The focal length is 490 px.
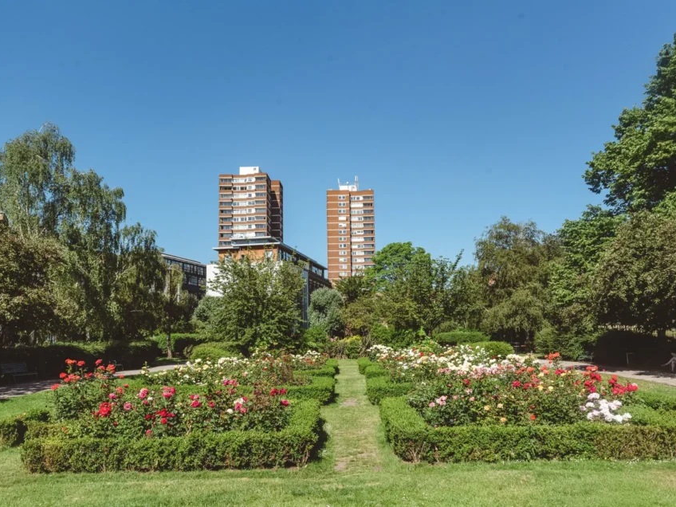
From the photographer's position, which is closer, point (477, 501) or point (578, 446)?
point (477, 501)

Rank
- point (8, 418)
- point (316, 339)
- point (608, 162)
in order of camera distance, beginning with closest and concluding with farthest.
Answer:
point (8, 418)
point (608, 162)
point (316, 339)

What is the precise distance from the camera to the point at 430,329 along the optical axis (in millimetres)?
24909

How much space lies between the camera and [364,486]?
21.3 ft

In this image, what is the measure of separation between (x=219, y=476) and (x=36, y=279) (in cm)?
1836

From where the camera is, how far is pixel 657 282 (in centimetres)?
1696

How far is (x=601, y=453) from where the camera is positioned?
726 cm

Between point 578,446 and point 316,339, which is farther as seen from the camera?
point 316,339

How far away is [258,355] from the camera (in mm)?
15786

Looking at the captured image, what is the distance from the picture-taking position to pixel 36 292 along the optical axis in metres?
19.5

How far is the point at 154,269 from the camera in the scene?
32627mm

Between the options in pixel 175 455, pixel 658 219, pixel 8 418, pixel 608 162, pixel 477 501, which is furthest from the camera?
pixel 608 162

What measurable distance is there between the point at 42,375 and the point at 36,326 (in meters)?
2.62

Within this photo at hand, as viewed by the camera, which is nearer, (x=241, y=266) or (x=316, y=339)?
(x=241, y=266)

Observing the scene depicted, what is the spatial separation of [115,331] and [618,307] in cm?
2632

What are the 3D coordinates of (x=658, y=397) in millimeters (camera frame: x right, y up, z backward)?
(6577, -2950, -9961)

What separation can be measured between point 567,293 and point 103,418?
21.5 m

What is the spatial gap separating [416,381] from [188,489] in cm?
664

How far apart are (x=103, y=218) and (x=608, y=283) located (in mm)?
27216

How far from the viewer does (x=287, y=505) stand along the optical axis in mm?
5749

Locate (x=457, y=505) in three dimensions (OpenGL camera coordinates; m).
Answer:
(1.36, -2.87, -5.58)

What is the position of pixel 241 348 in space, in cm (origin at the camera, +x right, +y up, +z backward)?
(-387, -385, -2012)

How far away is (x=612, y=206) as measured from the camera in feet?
83.8
